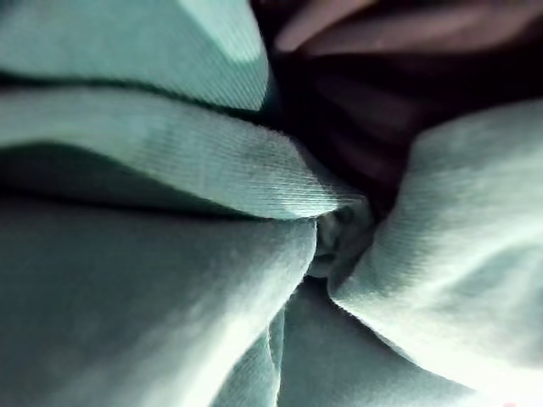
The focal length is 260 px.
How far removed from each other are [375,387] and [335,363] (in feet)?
0.043

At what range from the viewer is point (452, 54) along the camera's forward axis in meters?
0.053

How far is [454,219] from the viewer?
1.88 inches

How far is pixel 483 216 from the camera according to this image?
0.147 feet

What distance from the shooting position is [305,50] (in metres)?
0.061

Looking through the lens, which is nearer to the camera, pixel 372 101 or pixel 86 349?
pixel 86 349

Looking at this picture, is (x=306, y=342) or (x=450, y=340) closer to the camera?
(x=450, y=340)

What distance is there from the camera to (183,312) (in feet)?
0.140

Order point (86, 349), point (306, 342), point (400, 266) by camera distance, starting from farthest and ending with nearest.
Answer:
point (306, 342) → point (400, 266) → point (86, 349)

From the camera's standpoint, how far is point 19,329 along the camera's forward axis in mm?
32

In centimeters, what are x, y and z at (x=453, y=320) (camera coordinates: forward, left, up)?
(5.9, -4.0, -2.5)

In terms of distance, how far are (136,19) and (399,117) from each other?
0.185ft

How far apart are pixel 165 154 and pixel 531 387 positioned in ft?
0.343

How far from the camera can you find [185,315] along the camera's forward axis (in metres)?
0.043

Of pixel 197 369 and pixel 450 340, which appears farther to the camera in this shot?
pixel 450 340

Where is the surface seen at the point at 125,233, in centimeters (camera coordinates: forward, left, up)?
(4.6, 2.8, -0.4)

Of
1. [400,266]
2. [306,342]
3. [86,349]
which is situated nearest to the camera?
[86,349]

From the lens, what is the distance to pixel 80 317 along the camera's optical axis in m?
0.035

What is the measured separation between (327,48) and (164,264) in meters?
0.059

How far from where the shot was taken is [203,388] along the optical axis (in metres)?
0.043

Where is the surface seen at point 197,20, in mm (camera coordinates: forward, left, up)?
(43, 14, 32)

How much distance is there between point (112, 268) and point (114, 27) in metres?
0.038

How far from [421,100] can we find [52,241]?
0.241 feet
